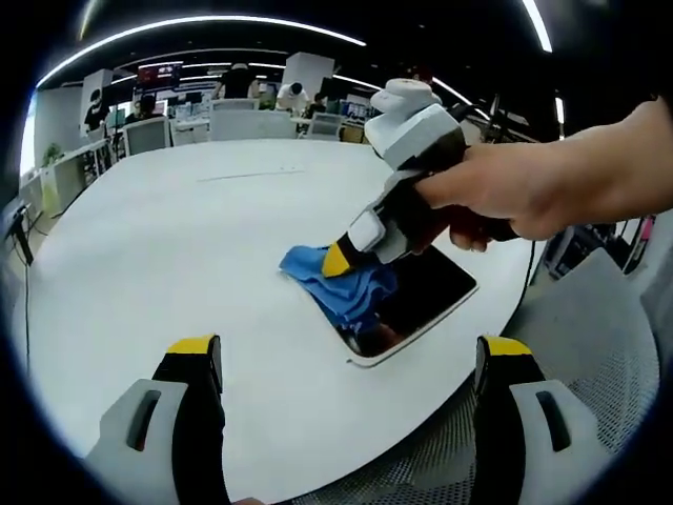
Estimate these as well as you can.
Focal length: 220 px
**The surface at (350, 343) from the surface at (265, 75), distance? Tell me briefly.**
Around 5.863 meters.

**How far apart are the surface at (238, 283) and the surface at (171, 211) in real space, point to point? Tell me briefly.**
Around 0.269 meters, point to point.

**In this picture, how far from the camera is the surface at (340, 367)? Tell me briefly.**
0.180 meters, roughly.

